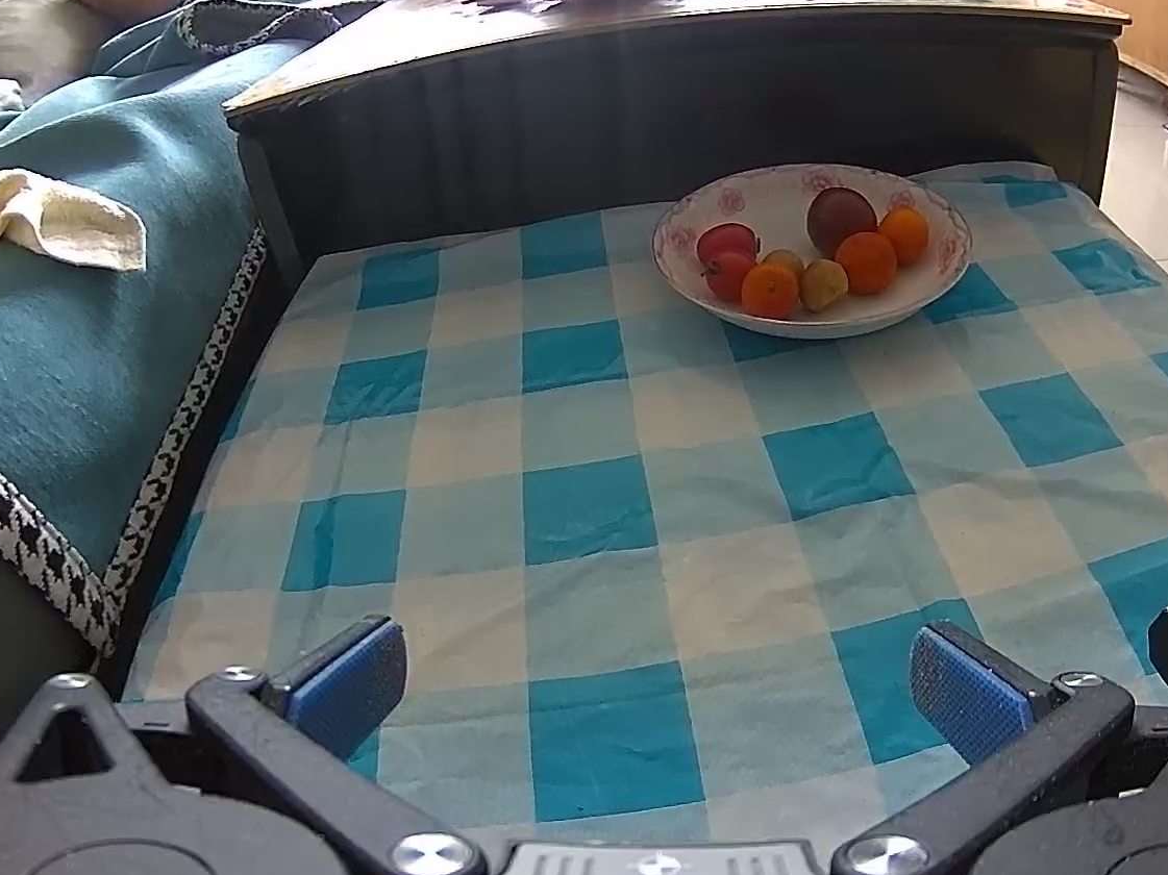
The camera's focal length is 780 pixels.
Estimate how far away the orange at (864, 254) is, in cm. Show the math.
Real size: about 3.4 cm
Endpoints: (854, 233), (882, 290)
Size in pixels = sqrt((882 - 854)^2 + (290 - 233)^2) = 64 px
Distance = focal length * real size / size in pixels = 780 * 3.4 / 64 = 41.4 cm
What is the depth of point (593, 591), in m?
0.293
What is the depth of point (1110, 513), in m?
0.284
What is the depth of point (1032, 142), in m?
0.495
